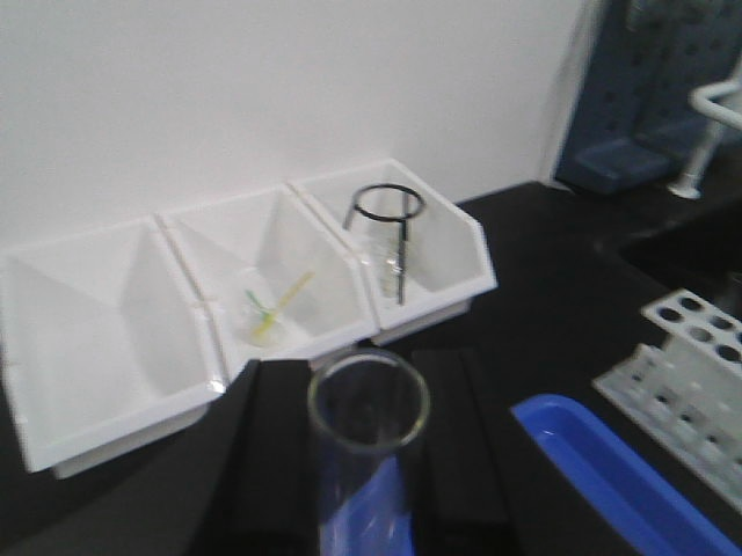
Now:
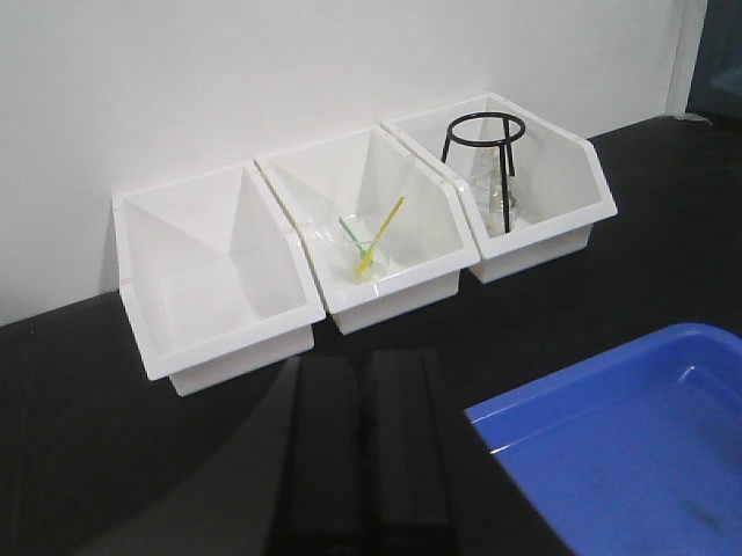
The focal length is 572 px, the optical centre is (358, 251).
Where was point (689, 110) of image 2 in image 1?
[556, 179]
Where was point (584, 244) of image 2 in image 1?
[466, 309]
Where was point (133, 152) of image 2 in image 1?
[23, 205]
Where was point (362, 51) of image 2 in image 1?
[271, 115]
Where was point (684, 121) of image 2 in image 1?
[551, 189]
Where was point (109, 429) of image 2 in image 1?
out of view
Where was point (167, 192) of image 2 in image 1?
[58, 246]
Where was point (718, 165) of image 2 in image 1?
[578, 234]
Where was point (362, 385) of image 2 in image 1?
on the gripper
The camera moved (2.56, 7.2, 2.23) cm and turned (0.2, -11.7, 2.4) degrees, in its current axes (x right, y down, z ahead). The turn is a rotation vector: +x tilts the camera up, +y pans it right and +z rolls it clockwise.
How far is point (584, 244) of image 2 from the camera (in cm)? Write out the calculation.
Same point in image 1: (466, 309)
Lens distortion: small
Without the rotation = (466, 309) rotated by (-0.2, 11.7, -2.4) degrees = (596, 307)
Parallax in y = 307 - 244 = 63 px
Pixels from centre = 307 - 251 = 56 px
Depth = (focal length * move down - pixels from centre * move ahead) / parallax = (572 * 7.2 - 56 * 2.23) / 63 = (4118.4 - 124.88) / 63 = 3993.52 / 63 = 63.4 cm
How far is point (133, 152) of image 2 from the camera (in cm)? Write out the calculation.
Same point in image 1: (23, 205)
Lens distortion: small
Without the rotation = (23, 205) rotated by (-0.2, 11.7, -2.4) degrees = (164, 222)
Parallax in y = 222 - 152 = 70 px
Pixels from centre = 222 - 251 = -29 px
Depth = (focal length * move down - pixels from centre * move ahead) / parallax = (572 * 7.2 - (-29) * 2.23) / 70 = (4118.4 - (-64.67)) / 70 = 4183.07 / 70 = 59.8 cm
